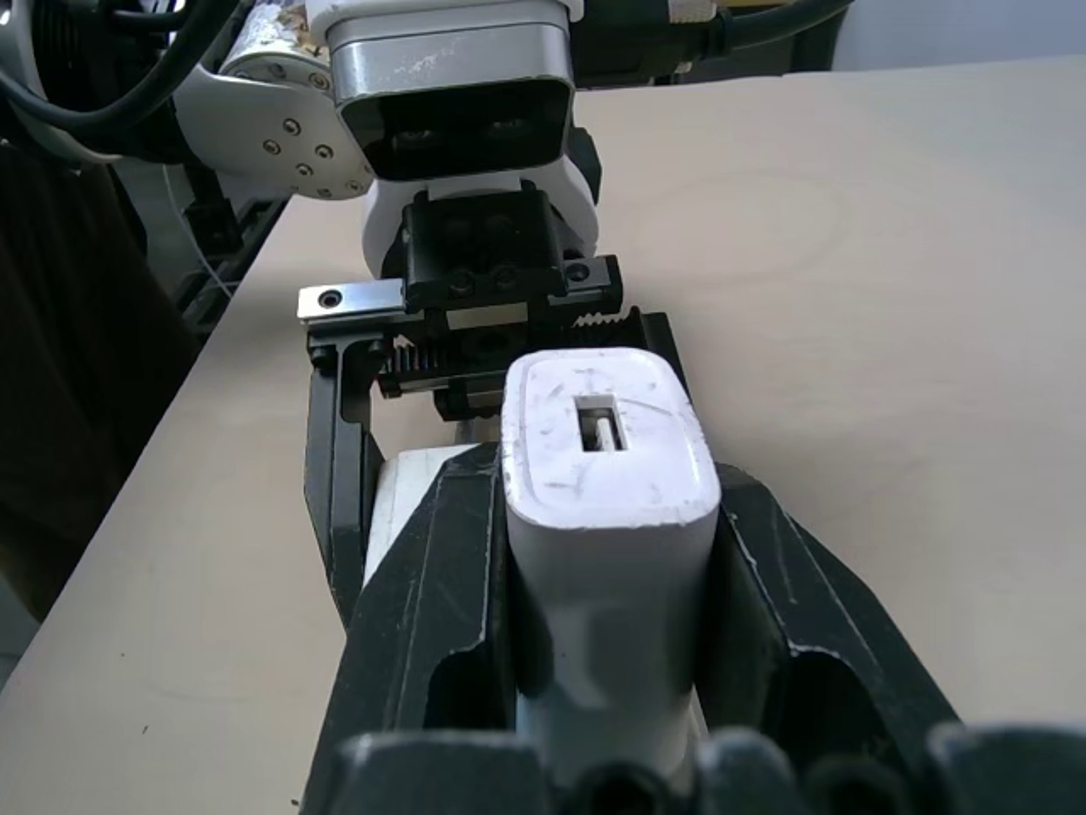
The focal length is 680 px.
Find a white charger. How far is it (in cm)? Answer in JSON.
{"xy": [613, 488], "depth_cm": 6.9}
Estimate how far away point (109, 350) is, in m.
0.800
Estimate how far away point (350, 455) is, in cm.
13.4
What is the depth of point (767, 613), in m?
0.062
